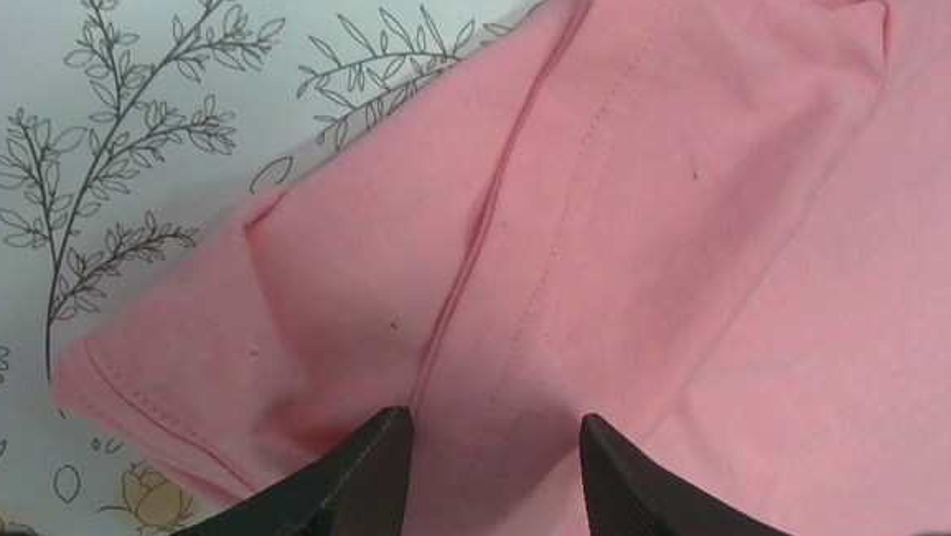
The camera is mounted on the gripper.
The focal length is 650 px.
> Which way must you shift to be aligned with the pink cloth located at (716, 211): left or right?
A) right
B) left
A
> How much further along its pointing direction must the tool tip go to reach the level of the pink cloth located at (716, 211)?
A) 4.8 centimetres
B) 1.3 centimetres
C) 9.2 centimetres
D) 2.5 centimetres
A
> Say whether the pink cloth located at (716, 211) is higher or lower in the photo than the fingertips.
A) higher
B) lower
A
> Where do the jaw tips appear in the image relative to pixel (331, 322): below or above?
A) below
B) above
A
